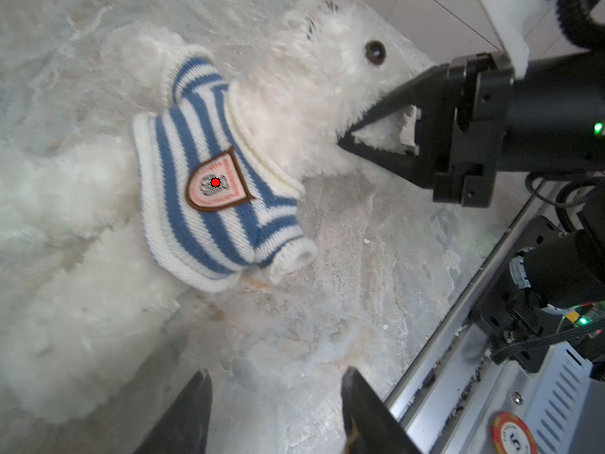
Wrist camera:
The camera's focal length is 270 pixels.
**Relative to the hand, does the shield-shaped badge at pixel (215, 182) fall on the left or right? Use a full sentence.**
Aligning the TCP with the shield-shaped badge at pixel (215, 182) requires a shift to the left.

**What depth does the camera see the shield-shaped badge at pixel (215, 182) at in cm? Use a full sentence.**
From the lens, the shield-shaped badge at pixel (215, 182) is about 15.9 cm away.

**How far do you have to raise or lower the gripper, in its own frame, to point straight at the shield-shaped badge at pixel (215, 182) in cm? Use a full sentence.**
The gripper's vertical error to the shield-shaped badge at pixel (215, 182), expressed in its own frame, is 3.8 cm up.

